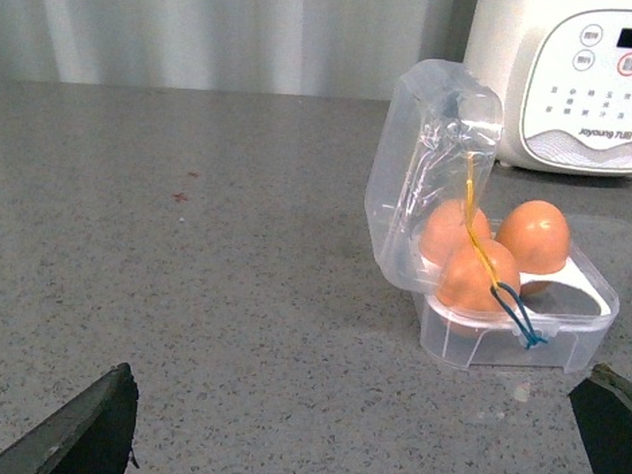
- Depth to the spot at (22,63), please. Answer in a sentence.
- I'd estimate 73.0 cm.
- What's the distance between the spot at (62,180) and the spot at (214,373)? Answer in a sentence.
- They're about 28.1 cm apart.
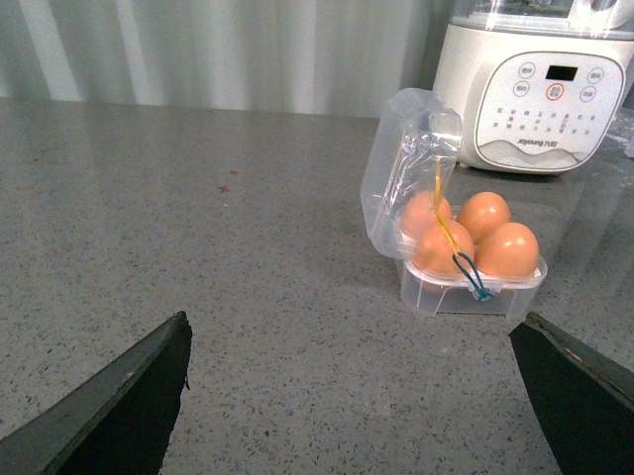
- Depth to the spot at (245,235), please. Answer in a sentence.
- I'd estimate 35.9 cm.
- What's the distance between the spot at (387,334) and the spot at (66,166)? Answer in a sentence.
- They're about 43.5 cm apart.
